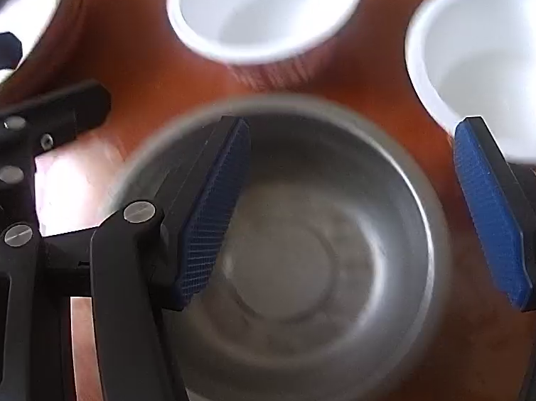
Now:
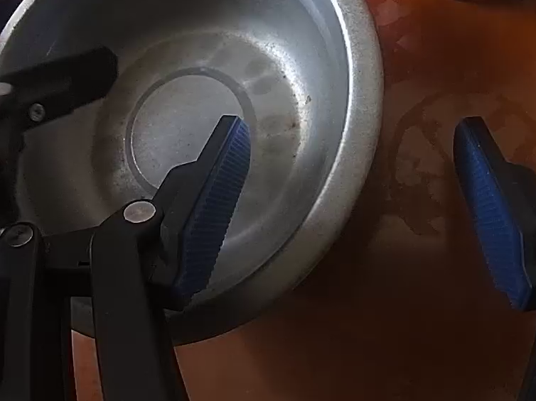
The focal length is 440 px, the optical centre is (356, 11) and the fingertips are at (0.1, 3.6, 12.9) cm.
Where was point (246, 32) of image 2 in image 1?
[329, 195]
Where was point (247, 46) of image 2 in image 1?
[329, 206]
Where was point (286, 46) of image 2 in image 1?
[364, 211]
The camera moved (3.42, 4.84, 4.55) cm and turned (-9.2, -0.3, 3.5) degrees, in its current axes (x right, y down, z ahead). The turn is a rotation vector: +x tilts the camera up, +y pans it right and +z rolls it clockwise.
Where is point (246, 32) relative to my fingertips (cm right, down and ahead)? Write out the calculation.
Same point in image 1: (329, 195)
Lens distortion: large, but it mostly cancels out here
Corrected for the turn = (329, 195) rotated by (9.2, 0.3, -3.5) degrees = (341, 118)
Parallax in x = 341 − 246 = 95 px
Pixels from centre = 341 − 356 = -15 px
Depth = (focal length × move right − pixels from centre × move ahead) / parallax = (440 × 3.42 − (-15) × 4.55) / 95 = (1504.8 − (-68.25)) / 95 = 1573.05 / 95 = 16.6 cm
Right of the camera = (x − centre x) × depth / focal length = (246 − 356) × 16.6 / 440 = -4.2 cm
Down from the camera = (y − centre y) × depth / focal length = (32 − 11) × 16.6 / 440 = 0.8 cm
Offset = (right, down, depth) − fingertips = (-4.2, 0.8, 16.6) − (0.1, 3.6, 12.9) = (-4.3, -2.8, 3.7) cm
If I closed now, would that point be between the fingertips? no
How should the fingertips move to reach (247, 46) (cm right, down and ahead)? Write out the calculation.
Same point in image 1: (329, 206)
Lens distortion: large, but it mostly cancels out here
Corrected for the turn = (329, 206) rotated by (9.2, 0.3, -3.5) degrees = (342, 128)
Parallax in x = 342 − 247 = 95 px
Pixels from centre = 342 − 356 = -14 px
Depth = (focal length × move right − pixels from centre × move ahead) / parallax = (440 × 3.42 − (-14) × 4.55) / 95 = (1504.8 − (-63.7)) / 95 = 1568.5 / 95 = 16.5 cm
Right of the camera = (x − centre x) × depth / focal length = (247 − 356) × 16.5 / 440 = -4.1 cm
Down from the camera = (y − centre y) × depth / focal length = (46 − 11) × 16.5 / 440 = 1.3 cm
Offset = (right, down, depth) − fingertips = (-4.1, 1.3, 16.5) − (0.1, 3.6, 12.9) = (-4.2, -2.3, 3.6) cm
If I closed now, would that point be between the fingertips? no
